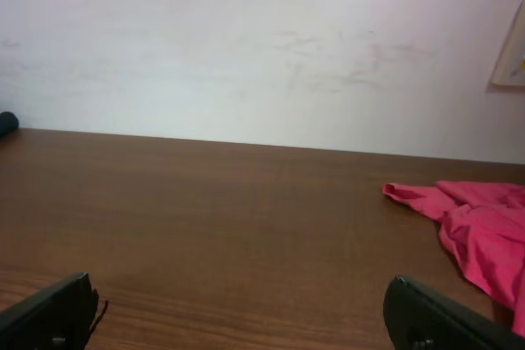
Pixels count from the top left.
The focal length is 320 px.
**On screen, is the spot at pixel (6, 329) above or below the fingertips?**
below

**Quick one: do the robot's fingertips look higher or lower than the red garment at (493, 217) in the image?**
lower

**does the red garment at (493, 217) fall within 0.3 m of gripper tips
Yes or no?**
no

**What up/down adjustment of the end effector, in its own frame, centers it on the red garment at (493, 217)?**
down by 0.130 m

